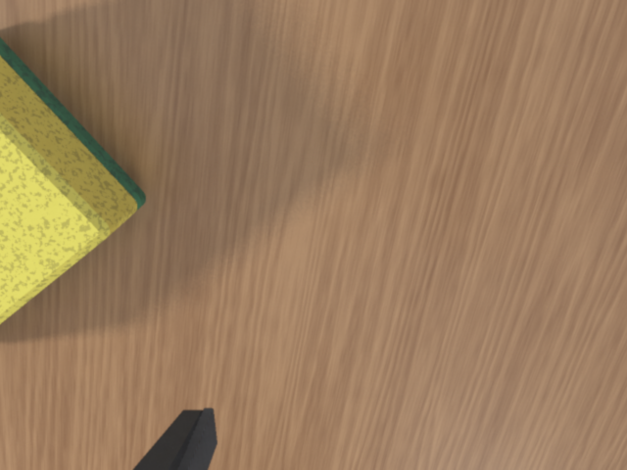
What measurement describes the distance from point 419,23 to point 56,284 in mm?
140

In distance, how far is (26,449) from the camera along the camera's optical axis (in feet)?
0.751

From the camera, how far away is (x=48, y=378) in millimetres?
215

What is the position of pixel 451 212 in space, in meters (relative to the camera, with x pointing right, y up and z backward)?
(0.041, 0.007, -0.175)

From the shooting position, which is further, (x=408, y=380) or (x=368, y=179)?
(x=408, y=380)

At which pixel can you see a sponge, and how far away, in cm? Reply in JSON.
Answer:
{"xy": [10, 189], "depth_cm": 15.6}

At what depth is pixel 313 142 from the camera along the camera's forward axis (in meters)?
0.172

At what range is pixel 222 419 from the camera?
0.703 ft

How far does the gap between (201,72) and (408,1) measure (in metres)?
0.060

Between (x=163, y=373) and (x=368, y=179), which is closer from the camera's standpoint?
(x=368, y=179)

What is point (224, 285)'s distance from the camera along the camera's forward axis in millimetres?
193

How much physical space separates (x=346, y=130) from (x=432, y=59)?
3.1cm

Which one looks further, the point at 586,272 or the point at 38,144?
the point at 586,272

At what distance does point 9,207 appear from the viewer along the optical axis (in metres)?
0.158

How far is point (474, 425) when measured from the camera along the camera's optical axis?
0.669 feet

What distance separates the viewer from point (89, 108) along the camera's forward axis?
176 mm

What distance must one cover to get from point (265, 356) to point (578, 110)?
4.89 inches

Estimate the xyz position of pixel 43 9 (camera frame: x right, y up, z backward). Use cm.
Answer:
(-7.3, 6.1, -16.6)
